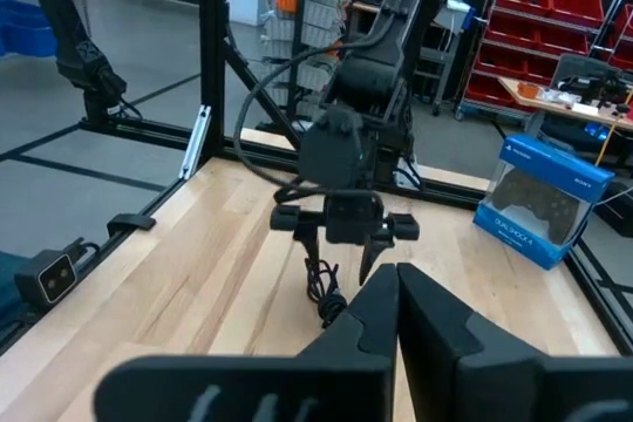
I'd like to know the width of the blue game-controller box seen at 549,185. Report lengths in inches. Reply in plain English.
I'd say 6.6 inches.

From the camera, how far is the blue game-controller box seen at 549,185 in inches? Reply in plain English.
Roughly 25.0 inches.

